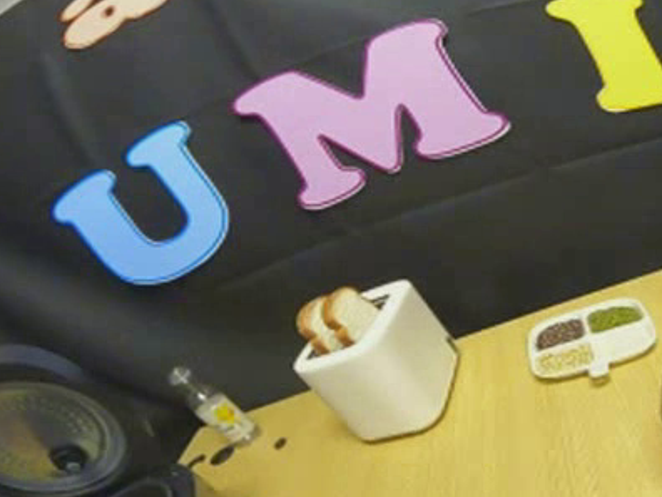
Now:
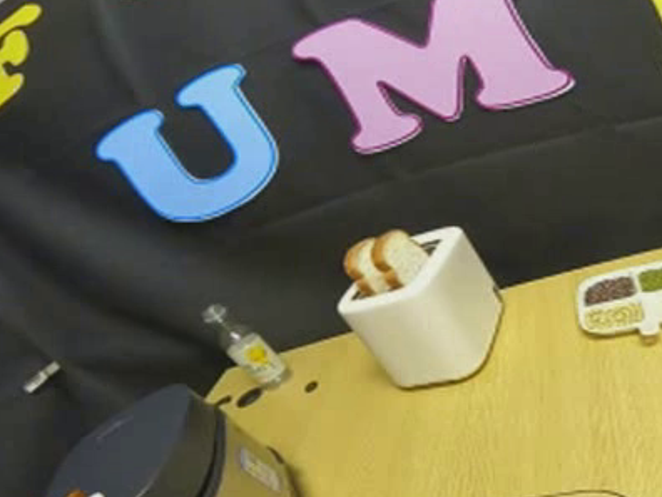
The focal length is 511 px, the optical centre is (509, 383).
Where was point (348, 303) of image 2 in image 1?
[304, 363]
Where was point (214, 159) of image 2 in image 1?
[168, 221]
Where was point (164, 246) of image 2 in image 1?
[127, 309]
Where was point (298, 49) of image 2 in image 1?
[239, 105]
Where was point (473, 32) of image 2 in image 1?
[407, 79]
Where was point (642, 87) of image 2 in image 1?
[577, 125]
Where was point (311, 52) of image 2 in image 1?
[252, 108]
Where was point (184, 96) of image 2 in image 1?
[133, 156]
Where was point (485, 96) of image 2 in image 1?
[424, 145]
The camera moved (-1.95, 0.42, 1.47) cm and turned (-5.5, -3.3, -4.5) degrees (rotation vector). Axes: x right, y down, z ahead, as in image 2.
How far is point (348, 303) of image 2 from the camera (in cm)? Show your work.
Same point in image 1: (304, 363)
Lens distortion: too large to triangulate
Depth ≈ 54.4 cm
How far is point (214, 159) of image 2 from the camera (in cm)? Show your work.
Same point in image 1: (168, 221)
Lens distortion: too large to triangulate
Depth ≈ 65.9 cm
